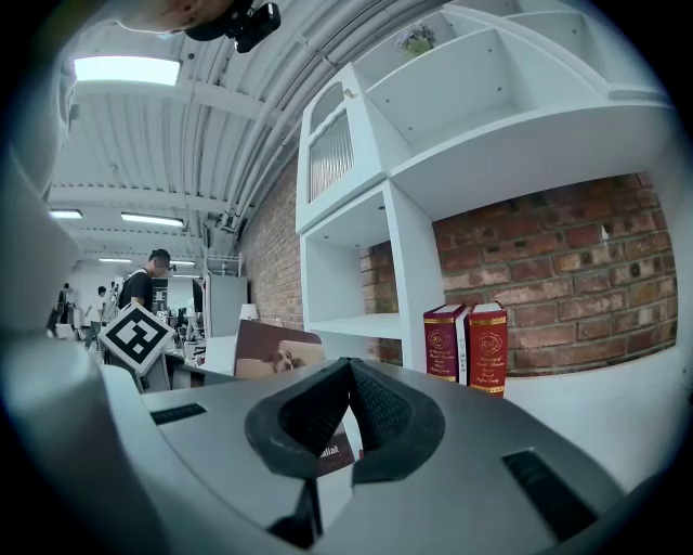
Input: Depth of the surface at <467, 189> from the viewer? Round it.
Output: ~10 in
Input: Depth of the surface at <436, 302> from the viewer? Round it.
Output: ~13 in
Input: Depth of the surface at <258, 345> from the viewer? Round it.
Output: ~9 in
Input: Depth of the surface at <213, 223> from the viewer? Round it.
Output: ~109 in
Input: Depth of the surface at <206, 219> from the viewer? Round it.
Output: ~107 in
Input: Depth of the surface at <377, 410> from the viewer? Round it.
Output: ~3 in
